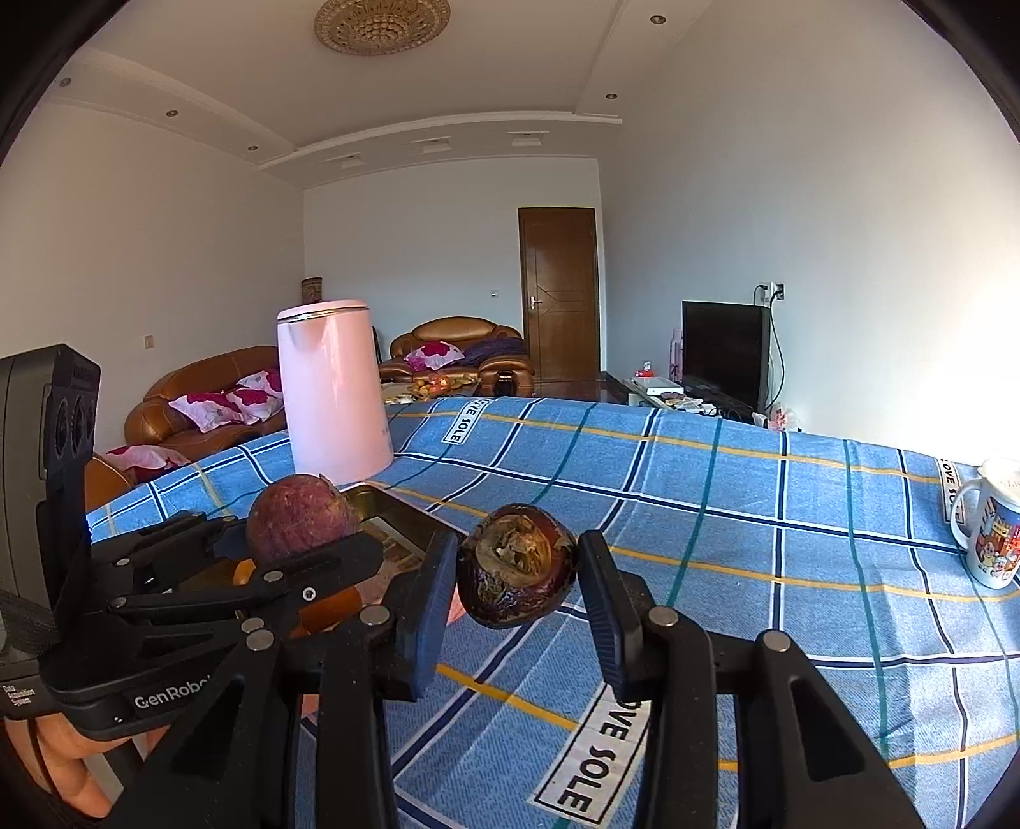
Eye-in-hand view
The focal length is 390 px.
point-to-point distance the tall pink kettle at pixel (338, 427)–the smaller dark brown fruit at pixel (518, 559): 382 millimetres.
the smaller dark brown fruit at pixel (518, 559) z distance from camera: 108 millimetres.
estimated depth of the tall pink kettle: 426 millimetres.
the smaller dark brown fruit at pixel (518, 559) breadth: 34 millimetres.
